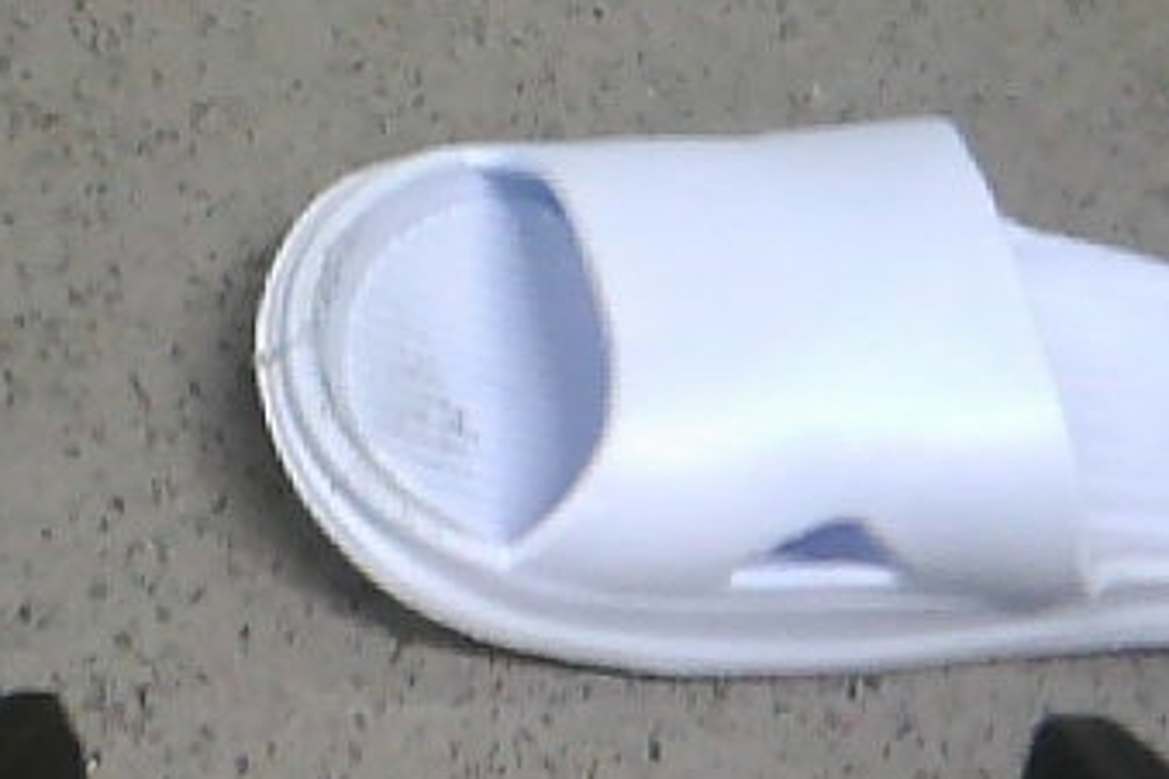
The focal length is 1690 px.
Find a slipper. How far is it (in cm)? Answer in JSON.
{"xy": [670, 408], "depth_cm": 26.0}
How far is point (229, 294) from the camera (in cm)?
29.5
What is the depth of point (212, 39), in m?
0.33
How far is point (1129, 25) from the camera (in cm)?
46.6
